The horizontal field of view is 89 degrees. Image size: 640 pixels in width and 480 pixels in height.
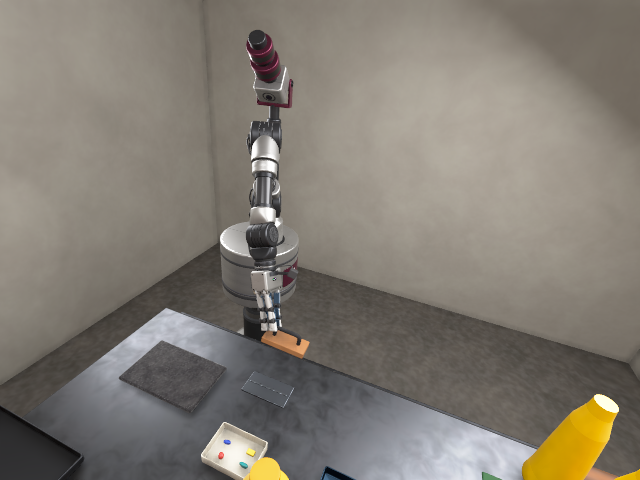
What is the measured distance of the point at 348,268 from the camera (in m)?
2.942

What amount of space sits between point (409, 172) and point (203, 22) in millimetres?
1959

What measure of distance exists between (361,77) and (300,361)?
1949 millimetres

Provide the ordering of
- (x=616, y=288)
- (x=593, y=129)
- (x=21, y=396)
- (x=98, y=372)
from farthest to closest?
(x=616, y=288) → (x=593, y=129) → (x=21, y=396) → (x=98, y=372)

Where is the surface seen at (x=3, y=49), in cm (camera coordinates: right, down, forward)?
(-143.1, -86.1, 146.8)

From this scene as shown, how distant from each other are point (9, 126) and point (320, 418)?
192.8 cm

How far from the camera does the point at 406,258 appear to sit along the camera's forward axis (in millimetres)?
2693

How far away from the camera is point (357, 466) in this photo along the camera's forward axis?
86.0 centimetres

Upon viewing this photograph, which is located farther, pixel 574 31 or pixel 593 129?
pixel 593 129

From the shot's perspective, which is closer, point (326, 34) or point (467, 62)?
point (467, 62)

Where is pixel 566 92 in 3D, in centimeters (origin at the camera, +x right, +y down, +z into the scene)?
(143.9, -86.1, 189.5)

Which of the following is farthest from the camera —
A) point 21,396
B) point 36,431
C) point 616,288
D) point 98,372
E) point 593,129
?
point 616,288

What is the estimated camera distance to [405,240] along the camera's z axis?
103.63 inches

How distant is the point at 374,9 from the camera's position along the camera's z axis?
2.073 meters

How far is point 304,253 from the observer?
305.3cm

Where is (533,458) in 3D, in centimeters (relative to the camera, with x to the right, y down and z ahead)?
(56.0, 57.3, 85.2)

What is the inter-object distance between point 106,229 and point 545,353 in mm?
3228

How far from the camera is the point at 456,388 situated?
2.051m

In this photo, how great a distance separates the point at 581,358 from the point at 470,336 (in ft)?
2.580

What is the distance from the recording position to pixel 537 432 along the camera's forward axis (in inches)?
72.29

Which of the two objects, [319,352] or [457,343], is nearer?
[319,352]

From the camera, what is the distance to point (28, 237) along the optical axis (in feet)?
5.731

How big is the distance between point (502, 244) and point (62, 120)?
2877 millimetres
